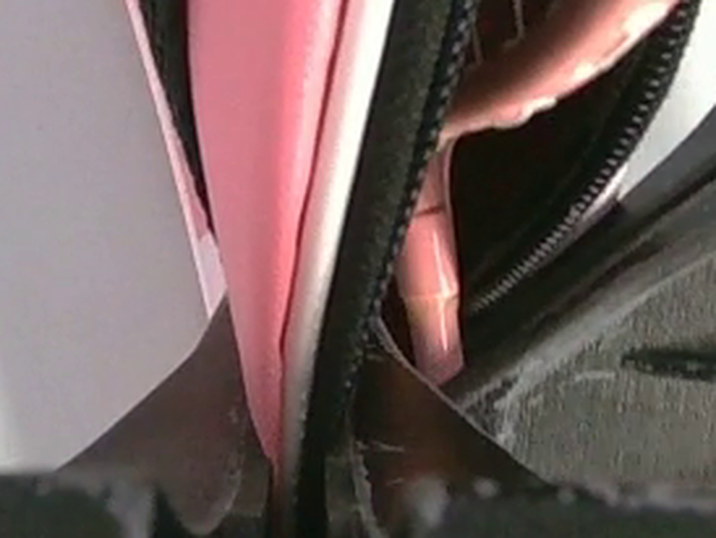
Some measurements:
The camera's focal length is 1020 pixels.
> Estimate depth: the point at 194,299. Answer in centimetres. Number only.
28.1
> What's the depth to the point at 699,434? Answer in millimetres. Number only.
140
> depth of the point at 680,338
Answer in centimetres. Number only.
13.6
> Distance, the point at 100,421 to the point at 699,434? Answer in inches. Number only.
7.1
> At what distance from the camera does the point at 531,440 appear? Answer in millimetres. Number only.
134
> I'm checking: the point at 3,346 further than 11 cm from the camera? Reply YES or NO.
YES
